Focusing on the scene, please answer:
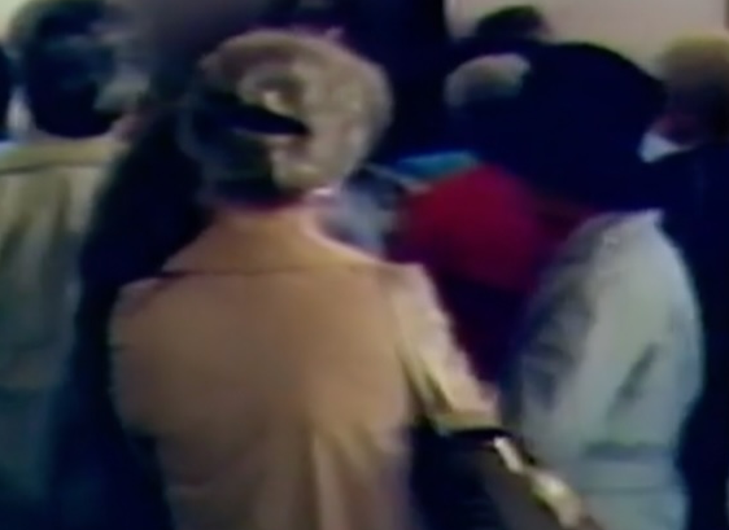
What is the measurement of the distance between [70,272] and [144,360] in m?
0.80

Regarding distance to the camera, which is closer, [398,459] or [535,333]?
[398,459]

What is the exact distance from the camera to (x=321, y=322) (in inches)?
119

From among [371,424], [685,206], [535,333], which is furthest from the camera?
[685,206]

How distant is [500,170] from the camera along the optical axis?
3689 mm

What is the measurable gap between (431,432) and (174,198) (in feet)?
1.59

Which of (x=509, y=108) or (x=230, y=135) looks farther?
(x=509, y=108)

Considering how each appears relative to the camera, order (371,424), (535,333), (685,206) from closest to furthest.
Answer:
(371,424) < (535,333) < (685,206)

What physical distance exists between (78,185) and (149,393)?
2.62ft

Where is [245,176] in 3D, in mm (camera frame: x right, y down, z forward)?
(-142, -106, 3076)

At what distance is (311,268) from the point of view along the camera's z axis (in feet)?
10.0

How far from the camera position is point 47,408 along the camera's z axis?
392cm

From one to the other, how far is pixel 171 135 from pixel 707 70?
1.42 m

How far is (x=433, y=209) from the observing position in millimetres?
3713

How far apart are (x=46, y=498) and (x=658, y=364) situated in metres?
0.96

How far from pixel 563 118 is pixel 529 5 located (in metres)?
2.77

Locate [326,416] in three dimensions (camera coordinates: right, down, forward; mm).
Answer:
(-45, 178, 3013)

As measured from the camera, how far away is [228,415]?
304 centimetres

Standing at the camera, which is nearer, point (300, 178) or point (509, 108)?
point (300, 178)

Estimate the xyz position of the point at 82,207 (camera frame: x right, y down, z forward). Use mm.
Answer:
(-417, -85, 3828)

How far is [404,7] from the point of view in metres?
7.02

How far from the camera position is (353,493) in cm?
305

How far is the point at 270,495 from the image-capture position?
9.99 feet
